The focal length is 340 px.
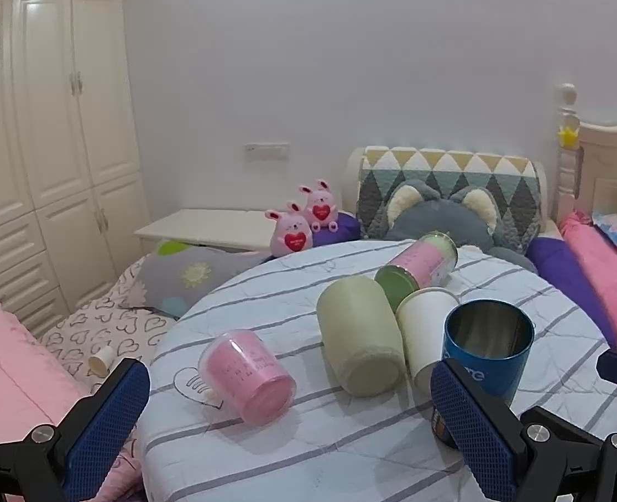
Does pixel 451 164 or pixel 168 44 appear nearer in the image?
pixel 451 164

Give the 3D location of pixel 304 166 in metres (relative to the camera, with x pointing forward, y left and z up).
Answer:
(1.480, 0.014, 0.374)

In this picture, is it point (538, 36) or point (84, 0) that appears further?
point (84, 0)

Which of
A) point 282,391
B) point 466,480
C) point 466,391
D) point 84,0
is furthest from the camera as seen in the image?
point 84,0

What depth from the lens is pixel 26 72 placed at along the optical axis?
1094 millimetres

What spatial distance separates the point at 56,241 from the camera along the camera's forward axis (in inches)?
56.97

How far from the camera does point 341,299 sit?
0.324 m

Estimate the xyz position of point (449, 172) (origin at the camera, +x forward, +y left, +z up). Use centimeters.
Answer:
(107.6, -48.4, 26.7)

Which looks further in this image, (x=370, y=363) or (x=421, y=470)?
(x=370, y=363)

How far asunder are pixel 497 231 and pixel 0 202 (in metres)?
2.070

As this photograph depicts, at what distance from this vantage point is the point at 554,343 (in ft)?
1.006

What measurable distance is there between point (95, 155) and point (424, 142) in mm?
1701

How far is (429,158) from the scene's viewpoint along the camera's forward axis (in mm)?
1137

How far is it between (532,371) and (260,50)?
152.9cm

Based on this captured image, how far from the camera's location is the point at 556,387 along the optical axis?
0.821ft

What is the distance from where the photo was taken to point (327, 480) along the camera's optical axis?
0.209 metres

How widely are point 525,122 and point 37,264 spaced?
2.285 metres

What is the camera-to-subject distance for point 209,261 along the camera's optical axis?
1.225 metres

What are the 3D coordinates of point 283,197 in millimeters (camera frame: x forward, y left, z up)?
(1590, 117, 253)

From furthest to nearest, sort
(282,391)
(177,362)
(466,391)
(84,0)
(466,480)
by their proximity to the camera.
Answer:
(84,0), (177,362), (282,391), (466,480), (466,391)

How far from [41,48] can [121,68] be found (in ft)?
1.843

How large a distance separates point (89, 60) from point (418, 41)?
1710 mm

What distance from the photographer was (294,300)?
450 mm
